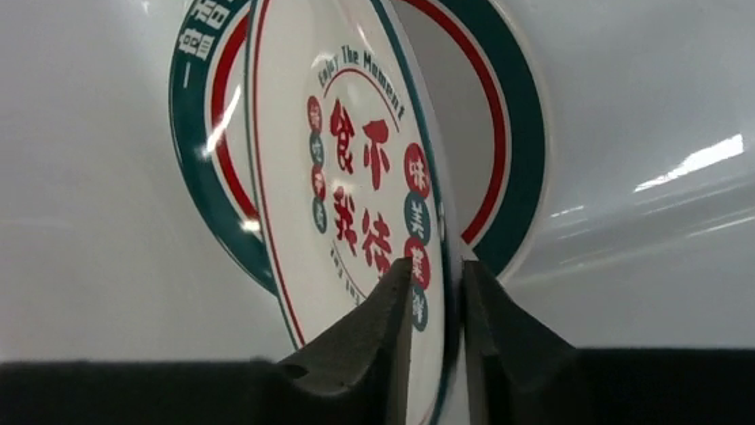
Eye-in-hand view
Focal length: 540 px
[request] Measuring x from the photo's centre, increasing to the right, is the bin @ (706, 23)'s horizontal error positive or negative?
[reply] Positive.
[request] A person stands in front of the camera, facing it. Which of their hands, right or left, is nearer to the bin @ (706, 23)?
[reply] Left.
